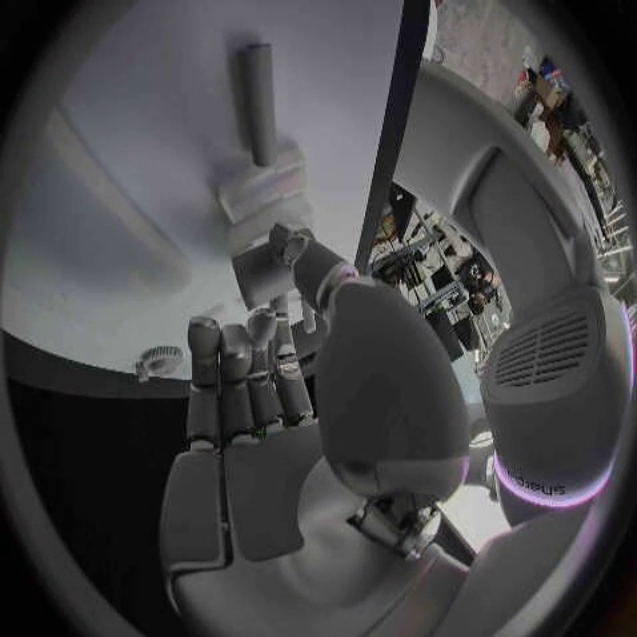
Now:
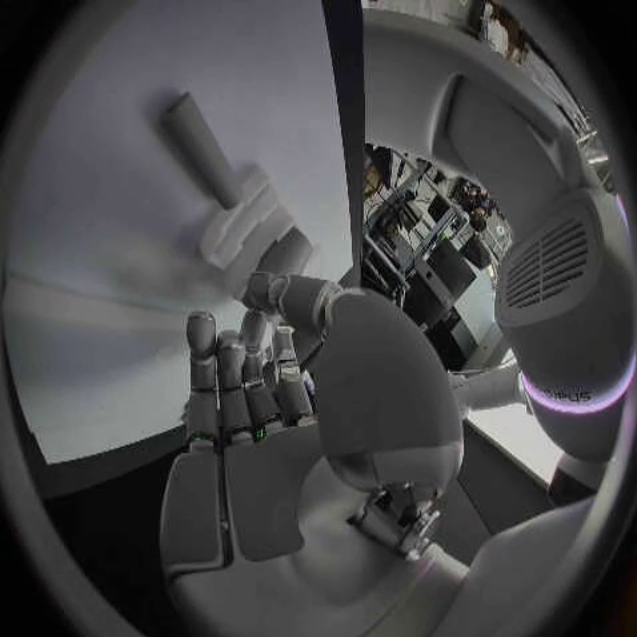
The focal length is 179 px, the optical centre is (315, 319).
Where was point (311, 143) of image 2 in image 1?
[349, 150]
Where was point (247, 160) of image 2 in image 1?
[290, 137]
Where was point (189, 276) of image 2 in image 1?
[200, 214]
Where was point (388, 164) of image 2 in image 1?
[406, 218]
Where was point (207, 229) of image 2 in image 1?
[232, 177]
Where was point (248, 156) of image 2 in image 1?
[292, 130]
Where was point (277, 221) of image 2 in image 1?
[297, 207]
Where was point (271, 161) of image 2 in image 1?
[310, 147]
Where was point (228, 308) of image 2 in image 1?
[225, 270]
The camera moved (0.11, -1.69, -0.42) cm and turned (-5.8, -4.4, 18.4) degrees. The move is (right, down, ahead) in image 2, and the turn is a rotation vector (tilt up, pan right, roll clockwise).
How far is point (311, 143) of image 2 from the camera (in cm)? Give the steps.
Match in image 1: (349, 150)
Lens distortion: too large to triangulate
Depth by eye ≈ 10.1 cm
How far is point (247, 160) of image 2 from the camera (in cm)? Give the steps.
Match in image 1: (290, 137)
Lens distortion: too large to triangulate
Depth by eye ≈ 8.2 cm
